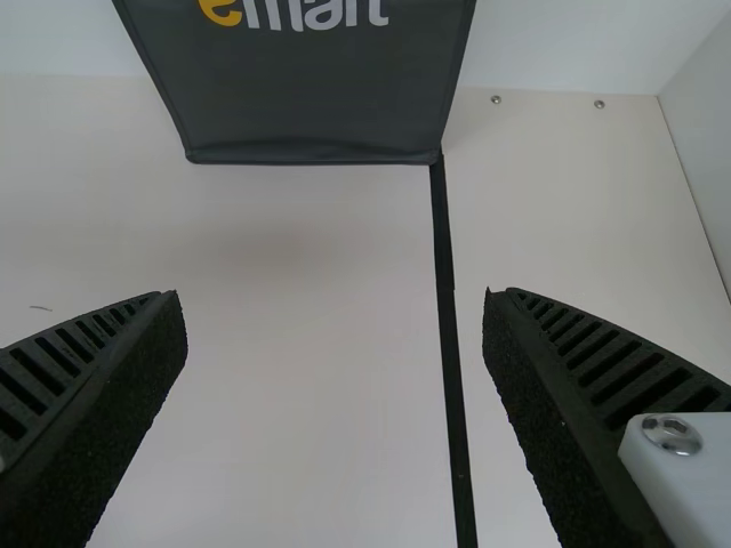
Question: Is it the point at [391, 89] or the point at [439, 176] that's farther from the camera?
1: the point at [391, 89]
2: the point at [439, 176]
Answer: 2

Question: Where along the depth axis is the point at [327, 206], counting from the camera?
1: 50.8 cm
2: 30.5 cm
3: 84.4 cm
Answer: 1

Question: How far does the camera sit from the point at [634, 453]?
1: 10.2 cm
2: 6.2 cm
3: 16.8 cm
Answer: 2

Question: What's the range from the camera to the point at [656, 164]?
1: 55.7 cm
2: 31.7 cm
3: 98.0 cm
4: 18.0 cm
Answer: 1

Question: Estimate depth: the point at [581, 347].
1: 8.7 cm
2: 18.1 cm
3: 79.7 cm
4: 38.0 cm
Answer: 1

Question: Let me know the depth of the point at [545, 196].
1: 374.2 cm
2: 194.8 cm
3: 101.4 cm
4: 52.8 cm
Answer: 4

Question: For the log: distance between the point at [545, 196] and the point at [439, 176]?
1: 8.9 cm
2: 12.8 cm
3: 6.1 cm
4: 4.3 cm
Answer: 2

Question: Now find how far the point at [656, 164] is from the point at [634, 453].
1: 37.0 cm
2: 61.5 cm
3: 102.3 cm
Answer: 2

